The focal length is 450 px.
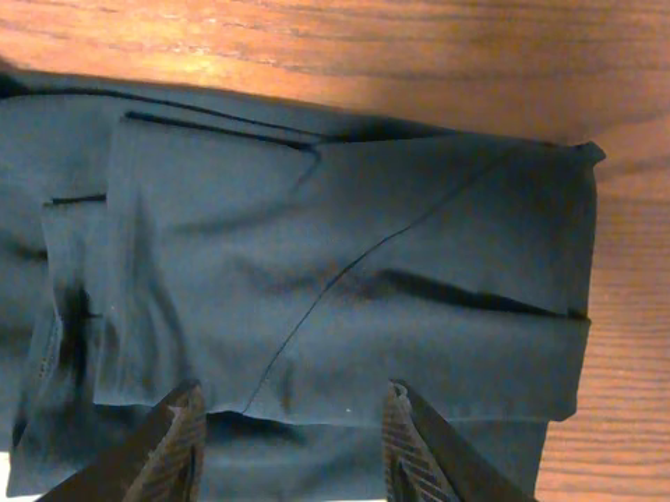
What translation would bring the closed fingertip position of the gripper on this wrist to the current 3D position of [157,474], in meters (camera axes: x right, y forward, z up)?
(-0.019, -0.027, 0.000)

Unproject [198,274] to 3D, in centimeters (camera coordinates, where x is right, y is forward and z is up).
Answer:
(-6.0, 19.3, -1.0)

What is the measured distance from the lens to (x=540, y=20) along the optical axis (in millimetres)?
219

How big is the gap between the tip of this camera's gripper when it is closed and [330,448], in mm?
133

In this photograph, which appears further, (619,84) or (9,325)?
(619,84)

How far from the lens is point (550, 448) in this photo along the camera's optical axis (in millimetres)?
235

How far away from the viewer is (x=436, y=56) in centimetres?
21.6

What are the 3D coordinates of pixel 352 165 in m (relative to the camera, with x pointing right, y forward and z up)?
(0.007, 0.199, 0.037)

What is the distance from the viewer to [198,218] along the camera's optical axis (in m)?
0.190

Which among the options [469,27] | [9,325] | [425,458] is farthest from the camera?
[469,27]

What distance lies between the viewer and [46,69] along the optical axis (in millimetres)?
201

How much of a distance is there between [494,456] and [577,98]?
6.80 inches

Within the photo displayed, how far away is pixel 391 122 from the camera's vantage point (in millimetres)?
216

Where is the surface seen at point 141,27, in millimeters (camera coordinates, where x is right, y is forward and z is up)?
(-91, 203, 105)

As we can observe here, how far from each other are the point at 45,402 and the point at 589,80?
285 millimetres

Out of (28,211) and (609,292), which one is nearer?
(28,211)

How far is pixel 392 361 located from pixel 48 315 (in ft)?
0.506

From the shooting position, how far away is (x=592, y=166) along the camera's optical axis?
0.221 m

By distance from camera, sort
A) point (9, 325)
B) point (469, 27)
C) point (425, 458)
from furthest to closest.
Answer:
point (469, 27) > point (9, 325) > point (425, 458)

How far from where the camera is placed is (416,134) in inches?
8.55

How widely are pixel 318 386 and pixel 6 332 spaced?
14.1 centimetres

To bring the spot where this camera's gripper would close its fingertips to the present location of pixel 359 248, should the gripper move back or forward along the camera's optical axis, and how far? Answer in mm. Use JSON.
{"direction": "forward", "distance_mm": 105}

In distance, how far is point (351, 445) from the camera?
215 millimetres

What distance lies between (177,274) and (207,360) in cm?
4.0

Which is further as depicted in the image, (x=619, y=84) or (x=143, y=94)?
(x=619, y=84)

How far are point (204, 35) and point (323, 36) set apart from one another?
5.6 cm

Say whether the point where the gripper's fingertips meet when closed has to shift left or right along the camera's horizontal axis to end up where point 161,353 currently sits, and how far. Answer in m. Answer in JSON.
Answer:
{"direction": "left", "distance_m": 0.067}
